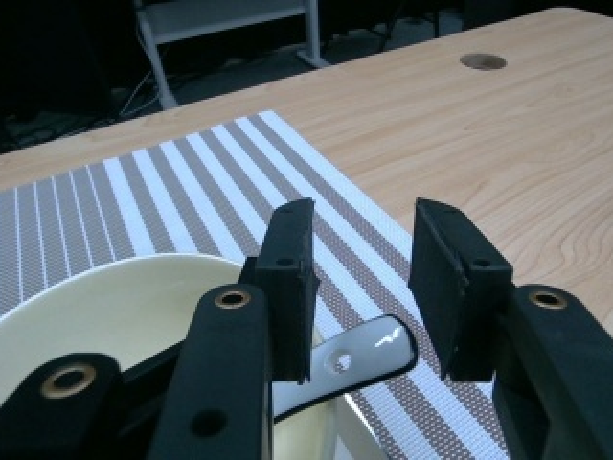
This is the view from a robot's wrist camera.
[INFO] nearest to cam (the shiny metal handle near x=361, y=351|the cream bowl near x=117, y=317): The shiny metal handle
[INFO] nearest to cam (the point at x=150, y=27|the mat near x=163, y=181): The mat near x=163, y=181
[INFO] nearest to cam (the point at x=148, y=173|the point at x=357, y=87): The point at x=148, y=173
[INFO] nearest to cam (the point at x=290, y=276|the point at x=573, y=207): The point at x=290, y=276
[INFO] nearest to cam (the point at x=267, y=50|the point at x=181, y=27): The point at x=181, y=27
